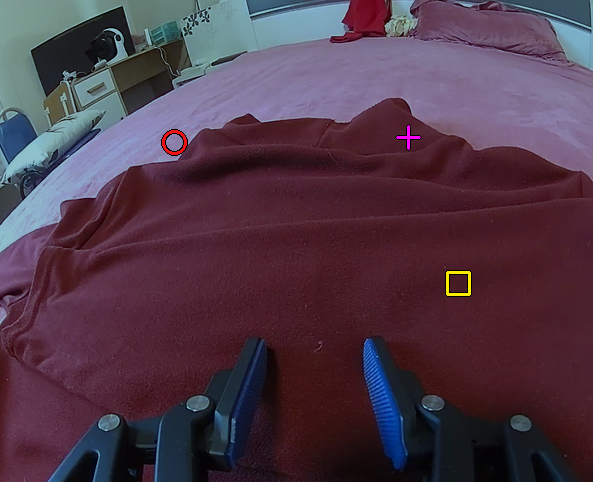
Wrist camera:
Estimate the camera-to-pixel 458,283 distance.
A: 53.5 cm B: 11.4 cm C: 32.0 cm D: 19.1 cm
B
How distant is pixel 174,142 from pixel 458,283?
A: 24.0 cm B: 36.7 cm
B
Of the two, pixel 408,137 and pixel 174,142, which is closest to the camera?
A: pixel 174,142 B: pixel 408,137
B
